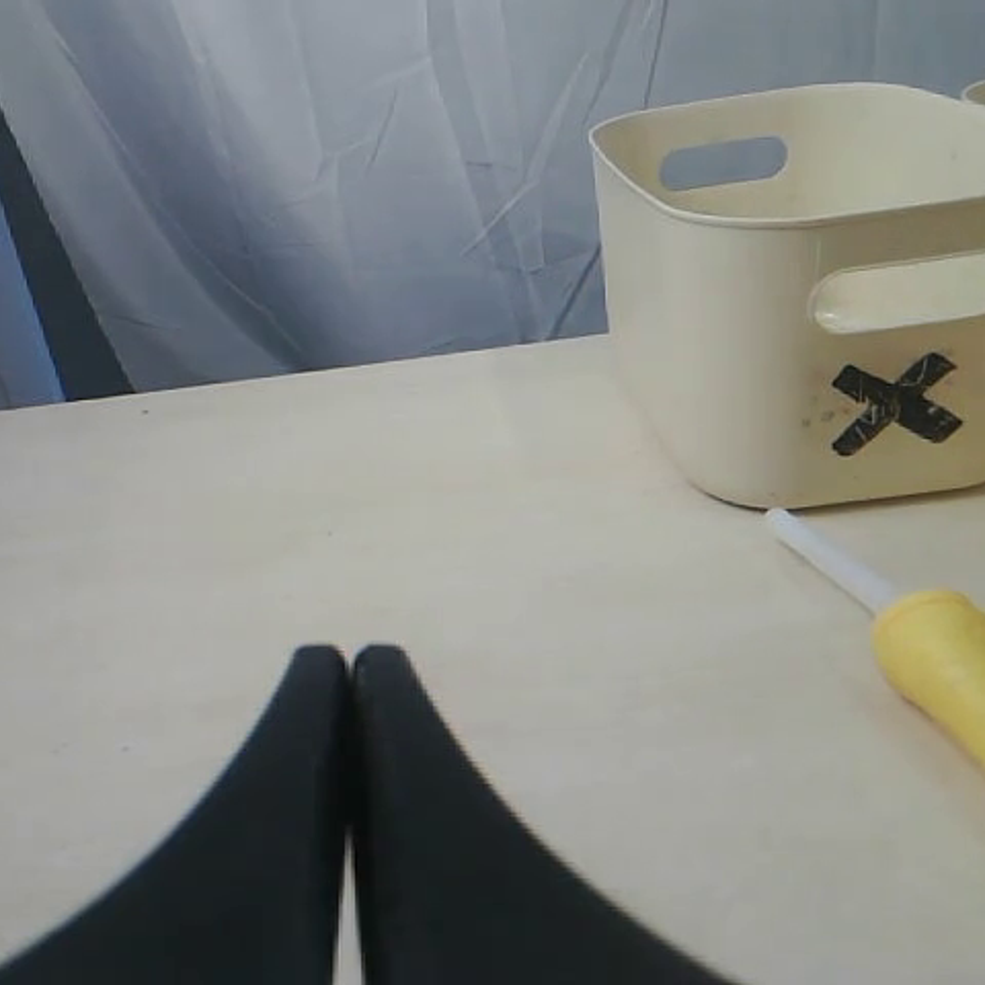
the thin white stick at [867, 585] offset left or right of the fingertips (cm; positive means right)	+21.2
the thin white stick at [867, 585] forward separation from fingertips along the gripper's axis (cm)	26.8
